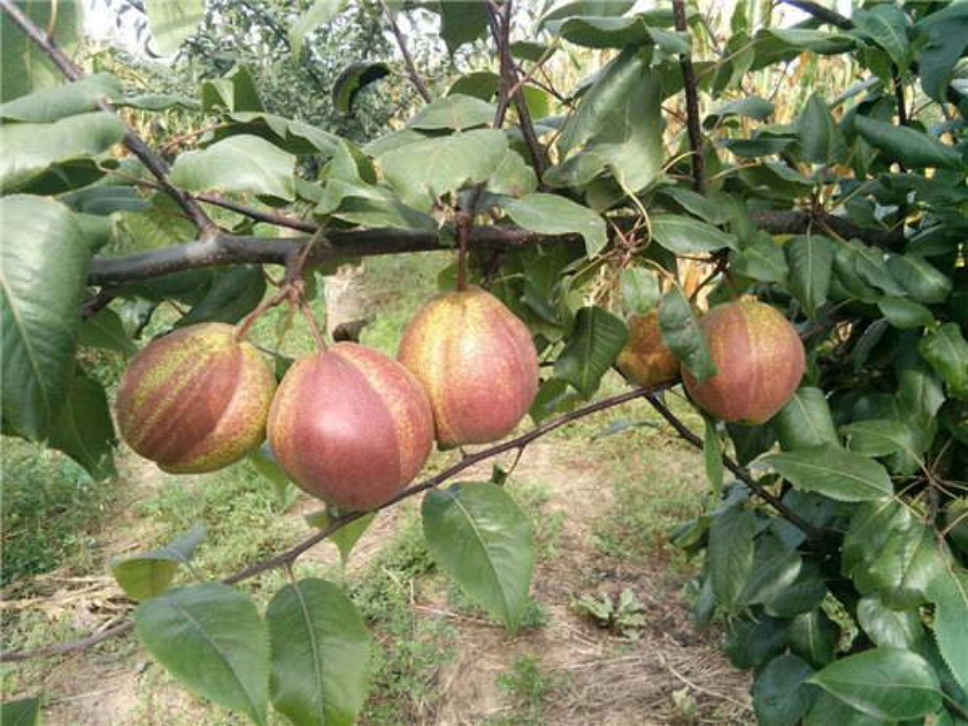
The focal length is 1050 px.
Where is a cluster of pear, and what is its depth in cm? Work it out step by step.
Pixel: (334, 400)
Opposite edges: (118, 420), (534, 381)
Size in the image = √((534 - 118)² + (420 - 381)²) = 418 px
Real size ≈ 19.7 cm
Distance from the camera = focal length · real size / size in the image = 1050 · 19.7 / 418 = 49.5 cm
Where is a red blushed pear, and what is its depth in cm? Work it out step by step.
Pixel: (350, 426)
Opposite edges: (289, 368), (408, 481)
Size in the image = √((408 - 289)² + (481 - 368)²) = 164 px
Real size ≈ 7.6 cm
Distance from the camera = focal length · real size / size in the image = 1050 · 7.6 / 164 = 48.7 cm
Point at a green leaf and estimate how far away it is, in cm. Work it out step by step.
Pixel: (483, 546)
Opposite edges: (450, 488), (517, 631)
Size in the image = √((517 - 450)² + (631 - 488)²) = 158 px
Real size ≈ 8.2 cm
Distance from the camera = focal length · real size / size in the image = 1050 · 8.2 / 158 = 54.5 cm
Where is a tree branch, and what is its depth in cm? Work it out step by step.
Pixel: (410, 242)
Opposite edges: (94, 262), (894, 229)
Size in the image = √((894 - 94)² + (262 - 229)²) = 801 px
Real size ≈ 41.1 cm
Distance from the camera = focal length · real size / size in the image = 1050 · 41.1 / 801 = 53.9 cm
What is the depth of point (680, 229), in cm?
59.4
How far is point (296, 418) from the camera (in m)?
0.484
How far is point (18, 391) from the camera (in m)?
0.403
